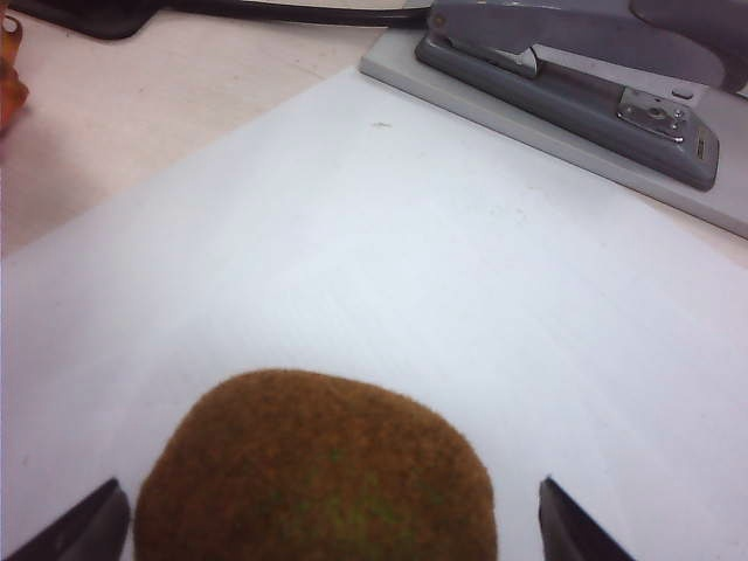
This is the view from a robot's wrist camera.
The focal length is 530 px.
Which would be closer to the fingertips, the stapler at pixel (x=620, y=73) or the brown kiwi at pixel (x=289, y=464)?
the brown kiwi
